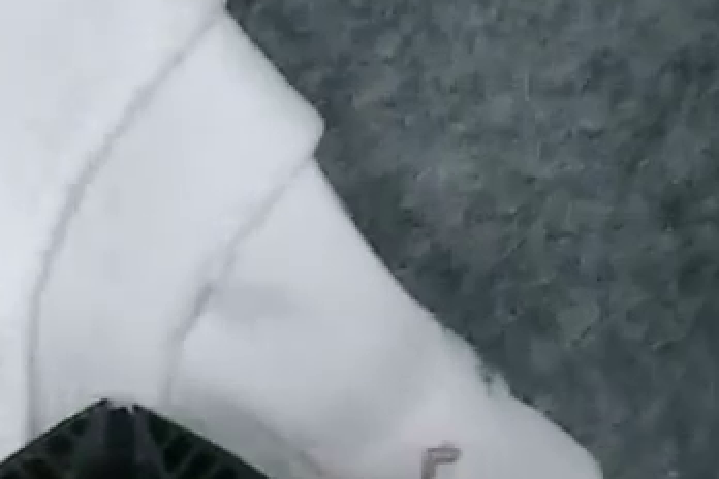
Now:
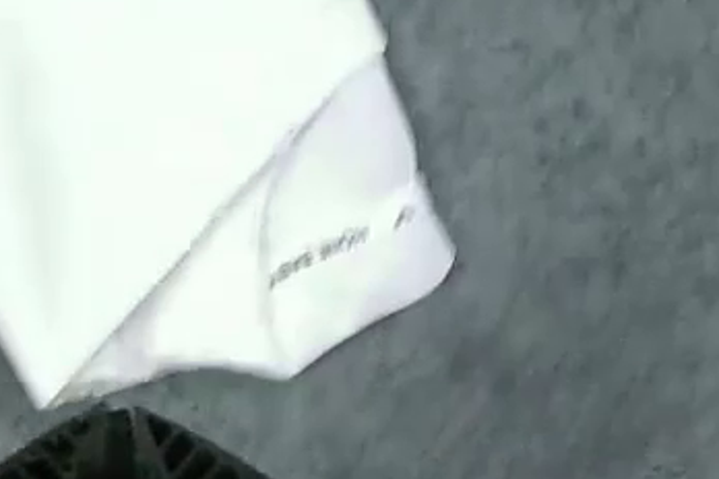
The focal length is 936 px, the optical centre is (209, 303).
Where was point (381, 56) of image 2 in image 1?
[311, 184]
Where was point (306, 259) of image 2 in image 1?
out of view
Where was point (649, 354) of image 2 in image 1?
out of view
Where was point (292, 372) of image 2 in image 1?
out of view
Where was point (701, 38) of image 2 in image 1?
out of view
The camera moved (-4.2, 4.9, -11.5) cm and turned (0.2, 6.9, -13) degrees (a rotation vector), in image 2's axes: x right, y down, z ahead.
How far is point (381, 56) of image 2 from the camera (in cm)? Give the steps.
In image 1: (311, 184)
Lens distortion: small
Without the rotation = (311, 184) rotated by (-0.2, -6.9, 13) degrees = (222, 201)
Disparity in x = 222 - 381 = -159 px
Pixels from centre = 222 - 209 = 13 px
Depth = (focal length * move right - pixels from centre * move ahead) / disparity = (936 * (-4.2) - 13 * (-11.5)) / (-159) = (-3931.2 - (-149.5)) / (-159) = -3781.7 / (-159) = 23.8 cm
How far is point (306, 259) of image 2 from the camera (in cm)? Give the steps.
In image 1: out of view, so can't triangulate
Depth ~ 25.2 cm
